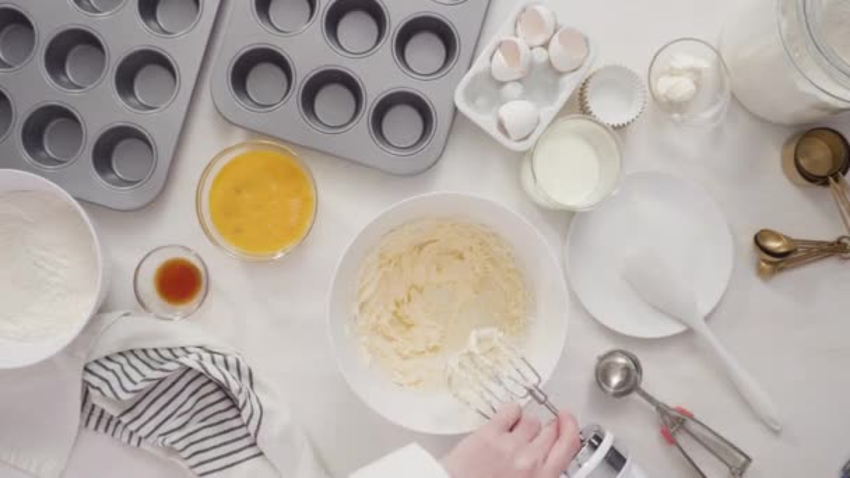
Estimate how far from the lens the small glass bowl at pixel (209, 185) is.
[A] 148.3 centimeters [B] 98.4 centimeters
Answer: B
Estimate the camera's range to pixel (831, 322).
[A] 101.6 centimeters [B] 68.8 centimeters
Answer: A
Estimate how far from the lens the white spatula is.
[A] 752.0 centimeters [B] 97.5 centimeters [C] 380.6 centimeters [D] 192.7 centimeters
Answer: B
